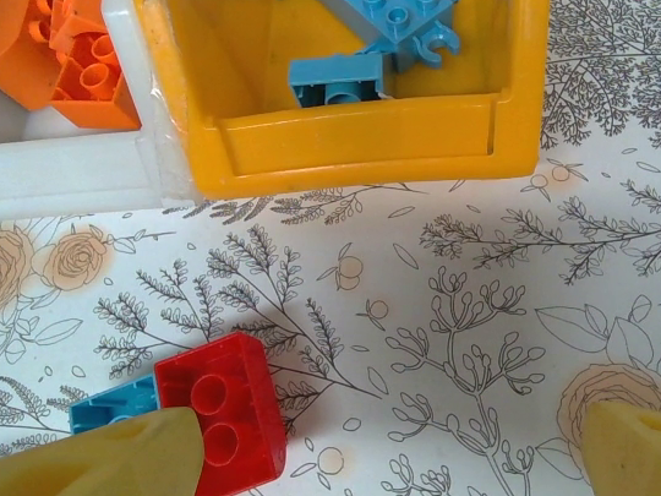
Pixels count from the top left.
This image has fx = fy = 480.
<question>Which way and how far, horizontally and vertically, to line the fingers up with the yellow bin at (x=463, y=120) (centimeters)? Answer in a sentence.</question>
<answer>Lining up the fingers on the yellow bin at (x=463, y=120) means moving them 2.4 cm right and 4.3 cm up.</answer>
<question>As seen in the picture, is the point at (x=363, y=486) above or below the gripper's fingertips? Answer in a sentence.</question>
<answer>In the picture, the point at (x=363, y=486) is below the gripper's fingertips.</answer>
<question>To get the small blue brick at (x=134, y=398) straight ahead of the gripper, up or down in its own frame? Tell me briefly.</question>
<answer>It's down in the gripper's frame.</answer>
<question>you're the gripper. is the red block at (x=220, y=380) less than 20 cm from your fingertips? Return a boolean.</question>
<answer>True</answer>
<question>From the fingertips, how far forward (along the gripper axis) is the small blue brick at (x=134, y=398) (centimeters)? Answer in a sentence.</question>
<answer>Along where the gripper points, the separation between its tips and the small blue brick at (x=134, y=398) is 5.5 cm.</answer>
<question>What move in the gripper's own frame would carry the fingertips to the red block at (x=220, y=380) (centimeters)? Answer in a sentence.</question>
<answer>The gripper should go 5.5 cm left, 3.3 cm down and 5.3 cm forward.</answer>
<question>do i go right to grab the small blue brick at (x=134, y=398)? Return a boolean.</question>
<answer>False</answer>
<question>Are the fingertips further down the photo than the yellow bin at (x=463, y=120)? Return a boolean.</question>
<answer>True.</answer>
